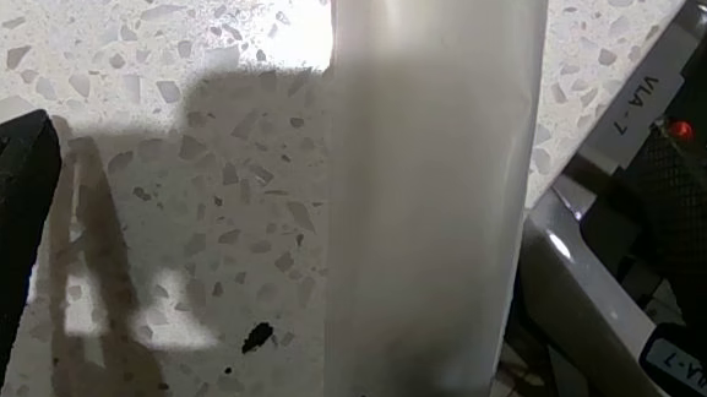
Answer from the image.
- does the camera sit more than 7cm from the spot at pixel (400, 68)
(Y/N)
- Y.
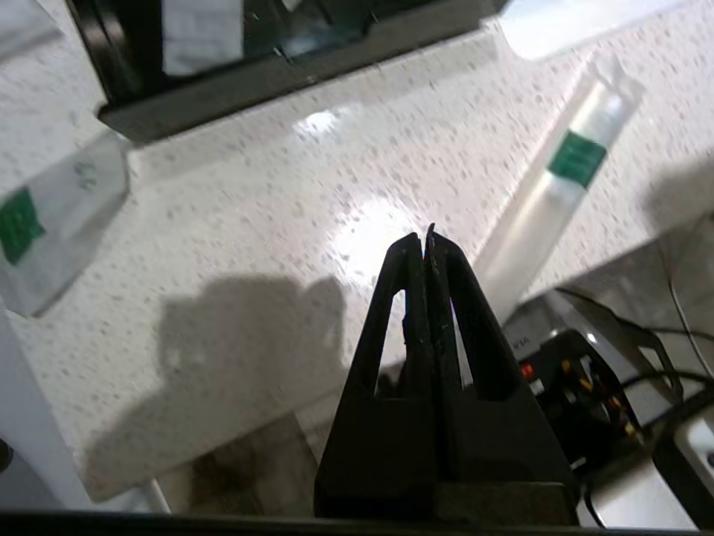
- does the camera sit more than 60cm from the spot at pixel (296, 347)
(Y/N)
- N.
